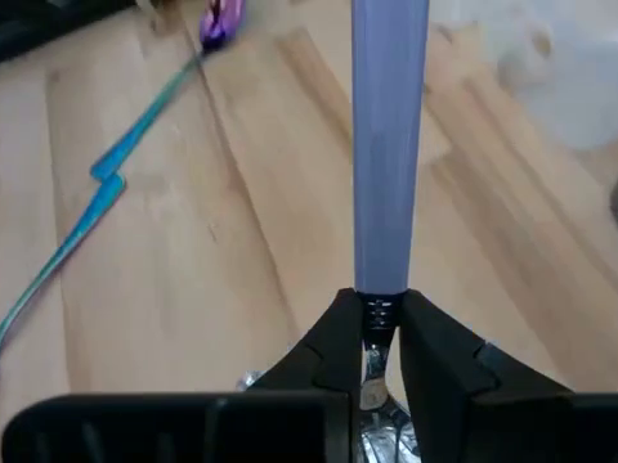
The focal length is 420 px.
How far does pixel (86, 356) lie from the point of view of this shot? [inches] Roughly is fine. roughly 10 in
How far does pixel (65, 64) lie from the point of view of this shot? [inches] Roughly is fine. roughly 16 in
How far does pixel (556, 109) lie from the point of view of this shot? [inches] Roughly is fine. roughly 10 in
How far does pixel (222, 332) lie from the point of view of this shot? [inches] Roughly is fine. roughly 10 in
